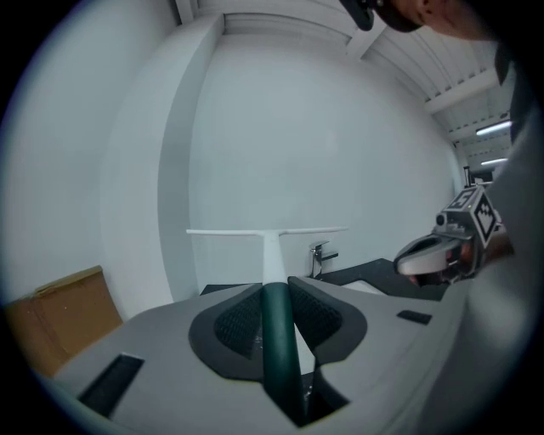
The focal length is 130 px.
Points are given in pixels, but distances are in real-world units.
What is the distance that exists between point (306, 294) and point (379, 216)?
831 mm

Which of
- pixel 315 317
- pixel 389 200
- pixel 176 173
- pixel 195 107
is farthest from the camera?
pixel 389 200

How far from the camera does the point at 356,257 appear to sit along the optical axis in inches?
24.05

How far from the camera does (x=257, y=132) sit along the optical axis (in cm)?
51.1

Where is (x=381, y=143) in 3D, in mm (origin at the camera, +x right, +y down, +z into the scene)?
(724, -494, 633)

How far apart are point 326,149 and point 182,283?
0.83 metres

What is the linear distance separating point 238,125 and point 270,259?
1.993ft

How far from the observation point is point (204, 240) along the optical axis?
48.0 cm

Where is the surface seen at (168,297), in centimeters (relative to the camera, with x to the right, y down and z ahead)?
(-31.7, 24.8, 28.9)

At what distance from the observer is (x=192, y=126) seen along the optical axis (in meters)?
0.45

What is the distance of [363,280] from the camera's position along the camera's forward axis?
1.595 feet

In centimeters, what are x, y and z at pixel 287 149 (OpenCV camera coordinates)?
(6.8, -30.1, 53.4)

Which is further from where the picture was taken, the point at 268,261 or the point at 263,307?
the point at 268,261

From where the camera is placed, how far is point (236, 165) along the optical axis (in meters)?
0.50

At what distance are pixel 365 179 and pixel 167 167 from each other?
891 millimetres

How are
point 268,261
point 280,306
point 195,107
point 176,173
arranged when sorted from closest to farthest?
point 280,306, point 268,261, point 176,173, point 195,107

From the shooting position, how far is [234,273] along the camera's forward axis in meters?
0.51

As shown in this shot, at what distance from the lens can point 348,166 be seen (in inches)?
23.03

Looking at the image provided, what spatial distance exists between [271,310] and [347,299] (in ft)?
0.19

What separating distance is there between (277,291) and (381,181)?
893 mm

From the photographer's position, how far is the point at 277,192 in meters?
0.54

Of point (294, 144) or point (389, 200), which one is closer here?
point (294, 144)

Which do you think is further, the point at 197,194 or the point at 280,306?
the point at 197,194
